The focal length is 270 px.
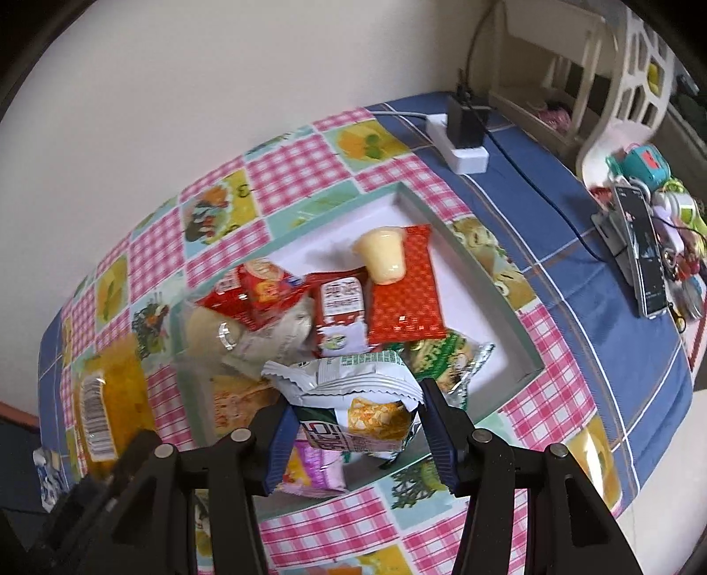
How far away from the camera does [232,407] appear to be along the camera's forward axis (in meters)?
0.180

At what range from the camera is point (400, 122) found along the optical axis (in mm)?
353

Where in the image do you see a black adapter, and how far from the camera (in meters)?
[462,133], 0.251 meters

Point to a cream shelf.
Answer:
(553, 67)

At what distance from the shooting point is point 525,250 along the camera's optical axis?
0.799 feet

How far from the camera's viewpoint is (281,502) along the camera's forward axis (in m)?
0.189

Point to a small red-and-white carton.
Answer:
(340, 310)

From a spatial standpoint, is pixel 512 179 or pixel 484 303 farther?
pixel 512 179

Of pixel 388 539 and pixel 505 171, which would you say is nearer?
pixel 388 539

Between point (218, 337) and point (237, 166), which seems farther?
point (237, 166)

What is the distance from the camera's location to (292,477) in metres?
0.169

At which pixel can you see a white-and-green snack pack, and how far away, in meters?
(354,398), 0.094 meters

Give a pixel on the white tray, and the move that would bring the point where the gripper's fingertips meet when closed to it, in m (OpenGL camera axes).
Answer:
(486, 310), offset (0.112, 0.037, -0.092)

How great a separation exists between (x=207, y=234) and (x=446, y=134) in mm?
343

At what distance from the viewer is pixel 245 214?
1.039 ft

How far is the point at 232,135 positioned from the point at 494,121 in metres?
0.434

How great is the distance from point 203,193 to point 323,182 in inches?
7.70

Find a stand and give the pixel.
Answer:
[620, 247]

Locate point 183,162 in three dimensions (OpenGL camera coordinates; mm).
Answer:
(-284, 240, -325)

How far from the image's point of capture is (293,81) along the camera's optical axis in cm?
29.9

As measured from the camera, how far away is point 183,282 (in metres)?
0.296

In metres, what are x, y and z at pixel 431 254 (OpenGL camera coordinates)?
(0.071, 0.055, -0.254)

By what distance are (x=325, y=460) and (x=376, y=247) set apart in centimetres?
16.2
